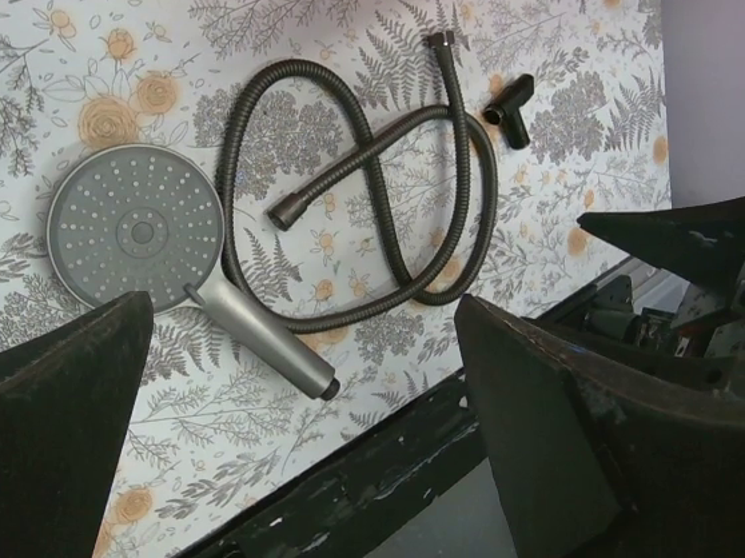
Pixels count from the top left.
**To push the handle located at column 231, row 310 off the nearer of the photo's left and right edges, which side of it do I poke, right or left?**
right

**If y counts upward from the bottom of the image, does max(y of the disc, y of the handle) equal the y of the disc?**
yes

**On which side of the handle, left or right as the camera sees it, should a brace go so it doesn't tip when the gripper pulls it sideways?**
right

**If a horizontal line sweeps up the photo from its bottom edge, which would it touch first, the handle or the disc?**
the handle

